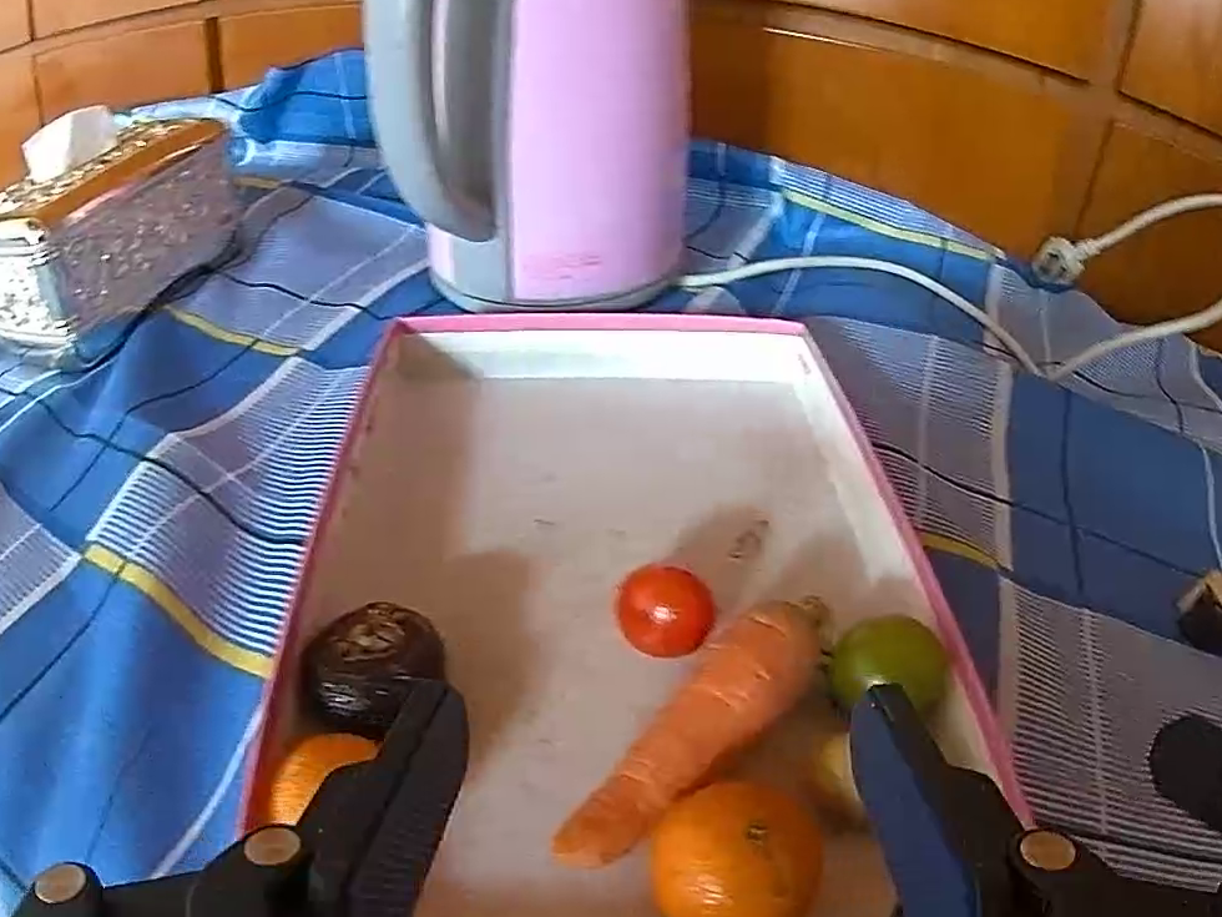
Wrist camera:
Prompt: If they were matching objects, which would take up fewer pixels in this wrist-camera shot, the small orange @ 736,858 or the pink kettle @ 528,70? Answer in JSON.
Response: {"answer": "the pink kettle"}

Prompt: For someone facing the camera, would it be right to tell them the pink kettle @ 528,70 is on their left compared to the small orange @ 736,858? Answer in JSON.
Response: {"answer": "no"}

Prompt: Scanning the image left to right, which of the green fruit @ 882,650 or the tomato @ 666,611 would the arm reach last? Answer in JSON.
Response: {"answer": "the green fruit"}

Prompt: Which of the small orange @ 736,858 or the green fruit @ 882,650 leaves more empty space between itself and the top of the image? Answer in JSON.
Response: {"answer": "the small orange"}

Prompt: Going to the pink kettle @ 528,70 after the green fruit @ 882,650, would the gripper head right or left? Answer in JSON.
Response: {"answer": "left"}

